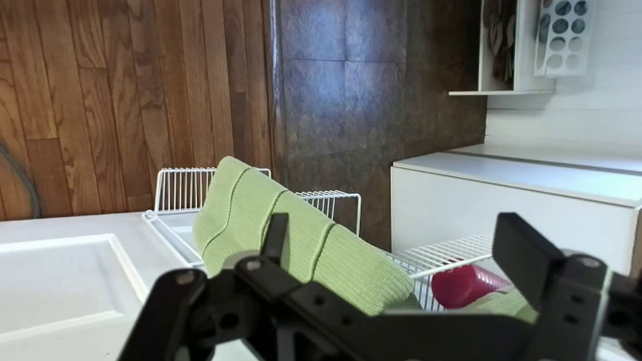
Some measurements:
Prompt: the depth at point <150, 73>?
Response: 91.1 centimetres

Prompt: Could you check if point <17, 134> is closer to the camera than 52 centimetres? (Y/N)
Response: N

Prompt: I want to know how far point <24, 203> is from the camera.
Response: 81.0 centimetres

Prompt: Estimate the camera's range to point <136, 21>.
Response: 87.3 centimetres

Prompt: By what amount is point <468, 176> deeper than point <274, 253>?
Response: 114.1 centimetres

Prompt: Can you tell how far point <226, 248> is from the camera?
Response: 45.9 centimetres

Prompt: Estimate the real-world distance between point <274, 253> and point <468, 176>.
Response: 124.9 centimetres

